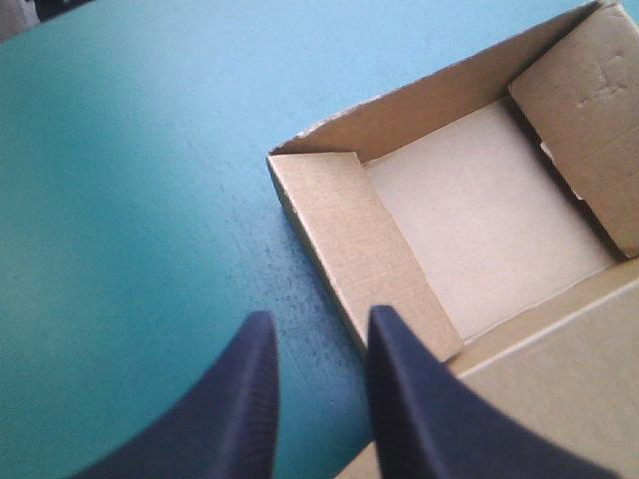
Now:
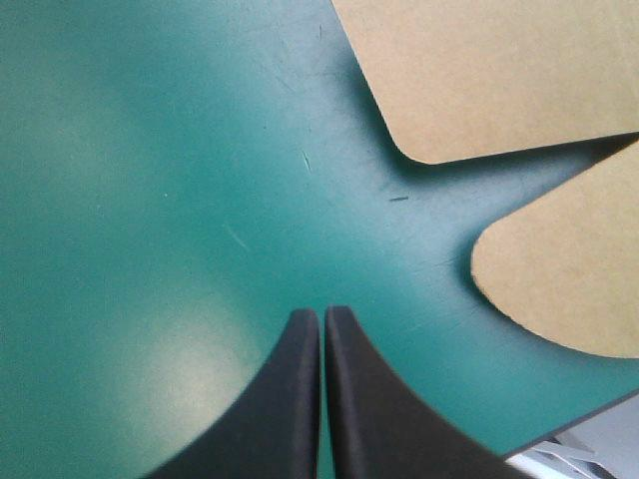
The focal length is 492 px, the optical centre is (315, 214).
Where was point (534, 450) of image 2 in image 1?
out of view
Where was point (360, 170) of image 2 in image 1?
out of view
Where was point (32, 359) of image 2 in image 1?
out of view
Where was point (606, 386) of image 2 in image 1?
out of view
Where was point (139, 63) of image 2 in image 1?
out of view
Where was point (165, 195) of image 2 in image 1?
out of view
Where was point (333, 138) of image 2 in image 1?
out of view
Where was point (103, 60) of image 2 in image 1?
out of view
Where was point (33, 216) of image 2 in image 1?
out of view
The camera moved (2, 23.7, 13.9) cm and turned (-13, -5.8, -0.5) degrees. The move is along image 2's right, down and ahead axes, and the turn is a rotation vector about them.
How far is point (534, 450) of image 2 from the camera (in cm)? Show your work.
Match in image 1: out of view, so can't triangulate
Depth by eye ≈ 23.8 cm
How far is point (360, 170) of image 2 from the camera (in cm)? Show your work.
Match in image 1: out of view, so can't triangulate
Depth by eye ≈ 25.7 cm
